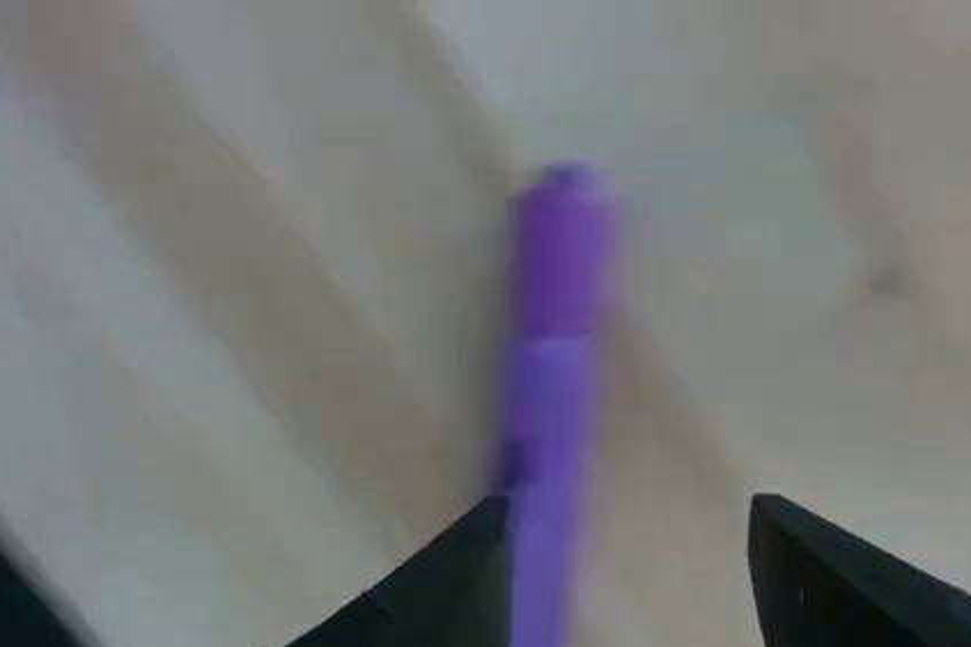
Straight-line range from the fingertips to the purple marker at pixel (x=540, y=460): 1.4 inches.
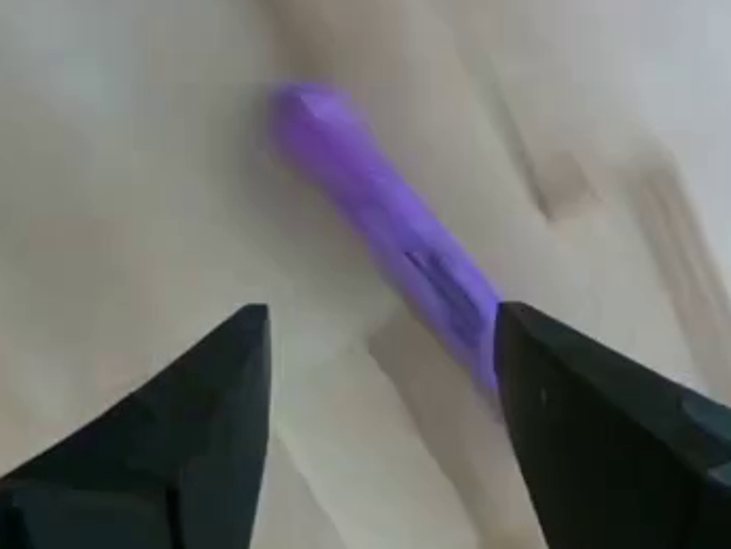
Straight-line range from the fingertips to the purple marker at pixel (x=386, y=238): 2.7 inches.
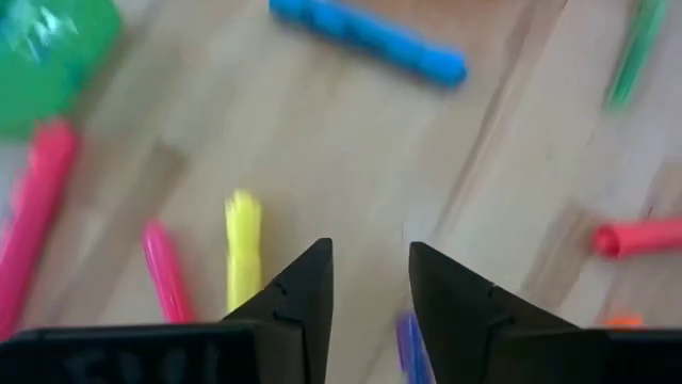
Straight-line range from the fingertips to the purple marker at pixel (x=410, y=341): 3.6 inches.
